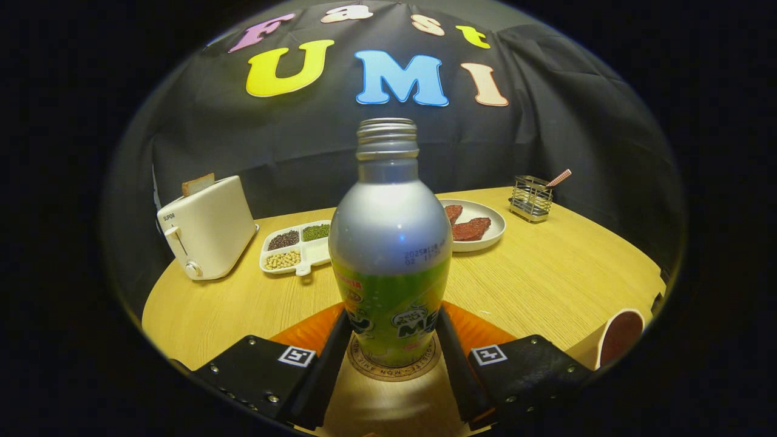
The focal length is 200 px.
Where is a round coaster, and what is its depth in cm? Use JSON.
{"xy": [362, 365], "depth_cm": 13.0}
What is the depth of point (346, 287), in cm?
9.3
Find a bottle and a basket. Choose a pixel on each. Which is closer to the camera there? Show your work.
Bottle: pixel (390, 231), depth ≈ 7.8 cm
Basket: pixel (532, 195), depth ≈ 40.1 cm
Depths: 7.8 < 40.1
Answer: bottle
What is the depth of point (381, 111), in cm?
52.9
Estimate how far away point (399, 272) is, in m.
0.080
